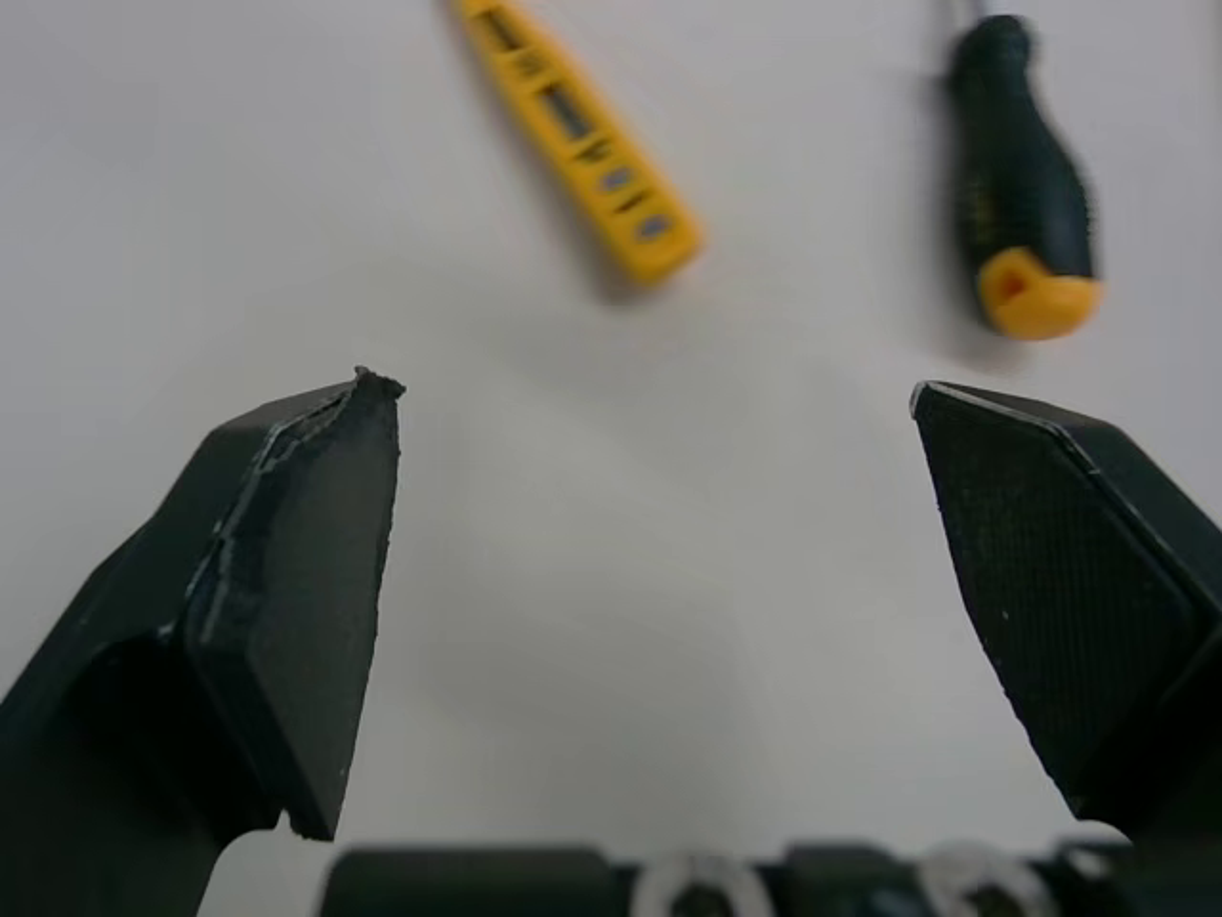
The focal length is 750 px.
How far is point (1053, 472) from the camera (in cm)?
6.9
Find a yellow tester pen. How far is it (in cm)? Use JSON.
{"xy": [646, 228], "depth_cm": 16.4}
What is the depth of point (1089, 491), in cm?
6.5
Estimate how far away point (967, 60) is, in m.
0.198
